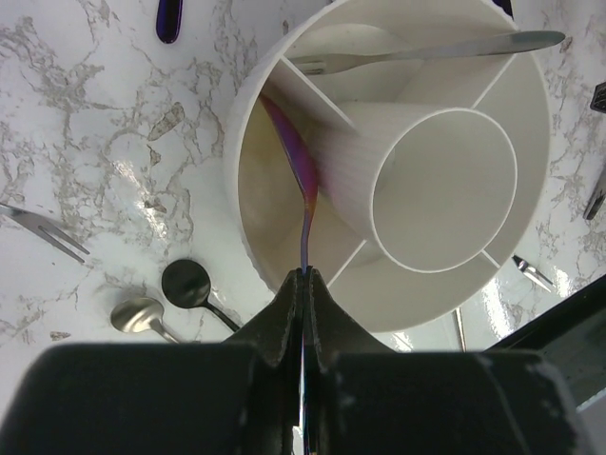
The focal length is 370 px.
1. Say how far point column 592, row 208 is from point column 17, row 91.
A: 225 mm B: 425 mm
B
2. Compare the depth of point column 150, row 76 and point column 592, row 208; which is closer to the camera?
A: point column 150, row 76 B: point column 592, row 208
A
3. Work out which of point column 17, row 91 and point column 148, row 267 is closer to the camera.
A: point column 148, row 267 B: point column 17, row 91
B
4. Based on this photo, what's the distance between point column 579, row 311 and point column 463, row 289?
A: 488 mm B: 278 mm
B
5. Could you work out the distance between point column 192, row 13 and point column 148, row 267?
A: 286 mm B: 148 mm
B
